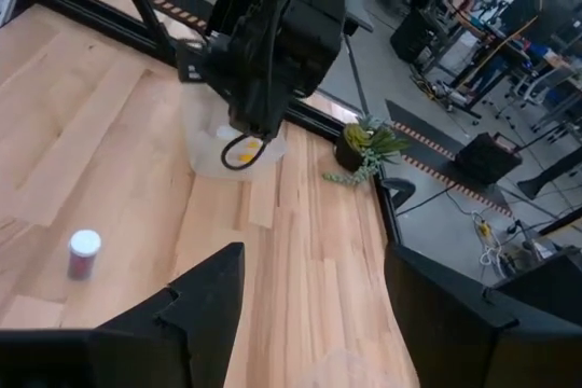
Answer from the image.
L/R of the white cap at (86, 241) w.r.t. gripper	left
